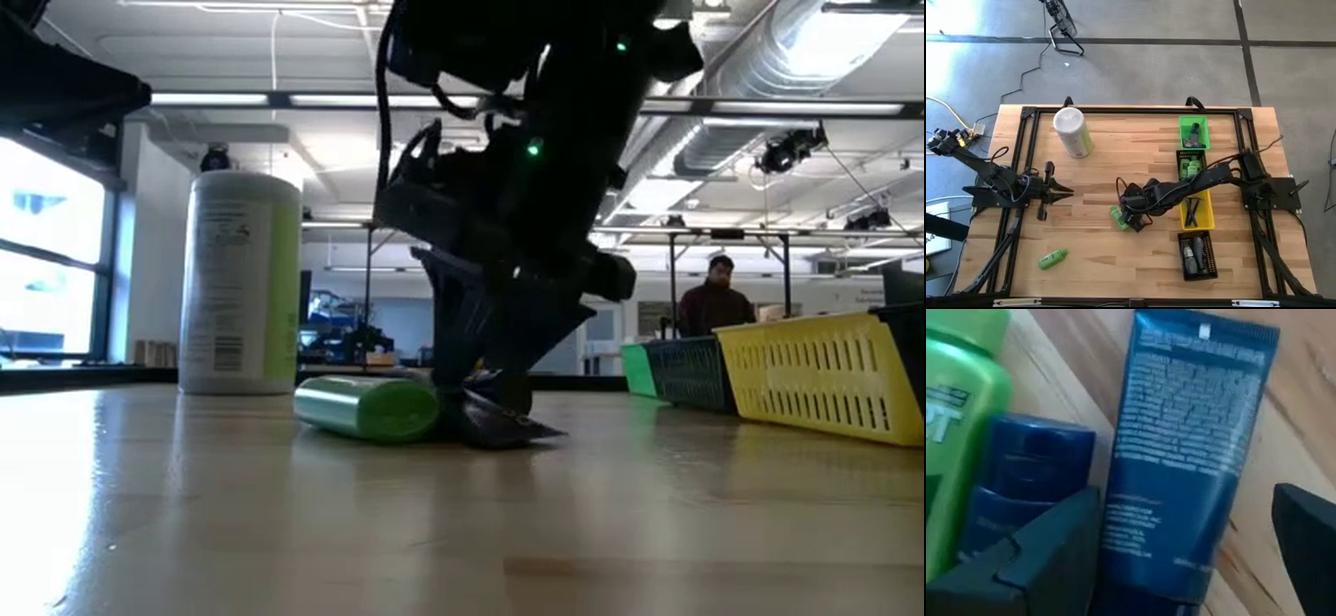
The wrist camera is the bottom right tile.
How far is the dark blue cap at column 1028, row 474 from the end of the gripper fingers in inches?
About 1.7 inches

How far is the blue tube at column 1173, row 441 from the end of the gripper fingers in inches?
About 0.6 inches

